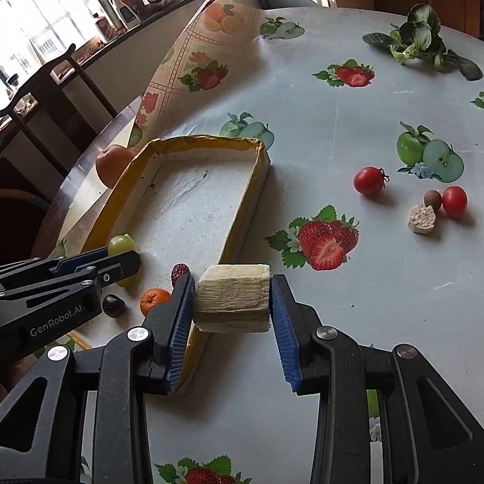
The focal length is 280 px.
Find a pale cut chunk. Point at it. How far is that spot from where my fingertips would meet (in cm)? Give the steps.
Where the fingertips would meet: pixel (231, 286), depth ~ 12.9 cm
Pale cut chunk: pixel (233, 296), depth ~ 11.6 cm
Forward = object depth - fingertip depth = 11.6 - 12.9 = -1.3 cm
Right of the fingertips ~ 0.0 cm
Down from the fingertips ~ 0.1 cm
Total distance = sqrt(forward**2 + right**2 + down**2) = sqrt((-1.3)**2 + 0.0**2 + 0.1**2) = 1.3 cm
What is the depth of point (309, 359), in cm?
7.1
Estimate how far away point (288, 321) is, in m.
0.086
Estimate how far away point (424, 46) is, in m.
0.301
